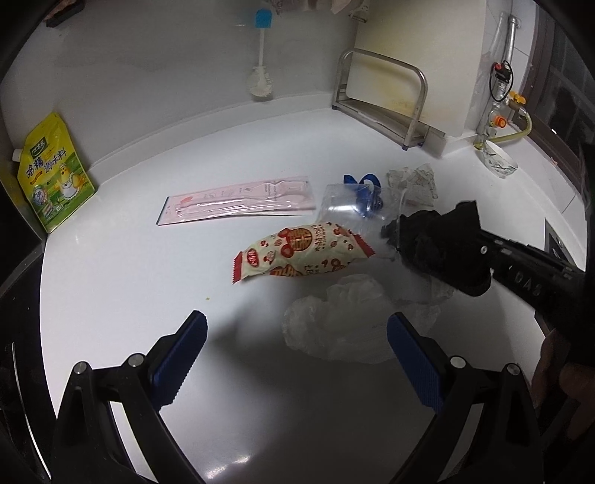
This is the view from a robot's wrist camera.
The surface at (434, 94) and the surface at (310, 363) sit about 17.3 inches from each other.
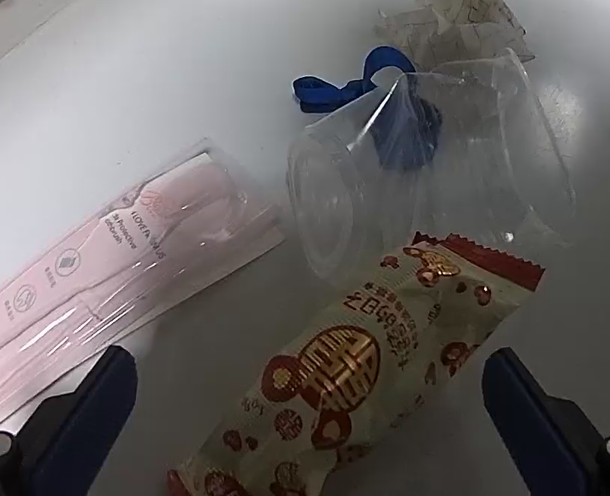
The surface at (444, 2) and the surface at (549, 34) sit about 4.4 inches from each other.
